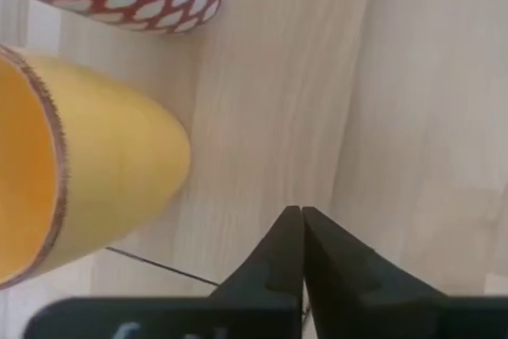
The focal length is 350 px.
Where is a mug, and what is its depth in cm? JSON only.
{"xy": [86, 141], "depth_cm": 11.6}
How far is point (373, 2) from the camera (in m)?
0.210
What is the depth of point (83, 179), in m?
0.115
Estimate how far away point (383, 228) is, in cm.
21.6
